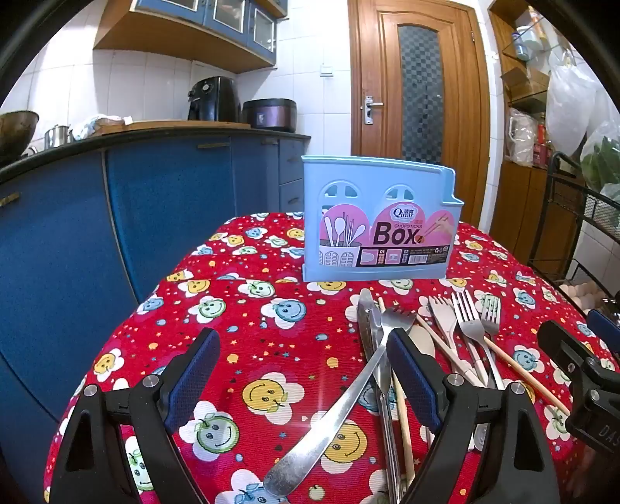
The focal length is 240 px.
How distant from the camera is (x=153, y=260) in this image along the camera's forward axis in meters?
0.508

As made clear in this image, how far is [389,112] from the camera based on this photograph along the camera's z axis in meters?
1.104

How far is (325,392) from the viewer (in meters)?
0.140

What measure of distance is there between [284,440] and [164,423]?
83 mm

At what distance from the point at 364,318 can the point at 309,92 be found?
1499mm

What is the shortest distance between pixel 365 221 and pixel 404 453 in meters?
0.201

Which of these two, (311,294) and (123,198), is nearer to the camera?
(311,294)

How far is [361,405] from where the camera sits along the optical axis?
130mm

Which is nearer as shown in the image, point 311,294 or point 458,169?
point 311,294

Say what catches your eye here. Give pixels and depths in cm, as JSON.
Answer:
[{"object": "long handle", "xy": [341, 407], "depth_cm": 12.3}, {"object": "red smiley tablecloth", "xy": [240, 333], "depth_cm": 18.6}]

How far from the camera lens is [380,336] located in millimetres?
166

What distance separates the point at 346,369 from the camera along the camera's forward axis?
0.158 meters

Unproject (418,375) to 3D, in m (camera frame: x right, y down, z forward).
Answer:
(0.042, 0.041, 0.075)

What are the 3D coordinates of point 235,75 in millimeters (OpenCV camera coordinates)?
(-484, -1312, 1217)

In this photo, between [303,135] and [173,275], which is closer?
[173,275]

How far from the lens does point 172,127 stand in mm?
439

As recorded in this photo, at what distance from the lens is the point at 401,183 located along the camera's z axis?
0.212m

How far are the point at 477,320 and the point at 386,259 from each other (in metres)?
0.119
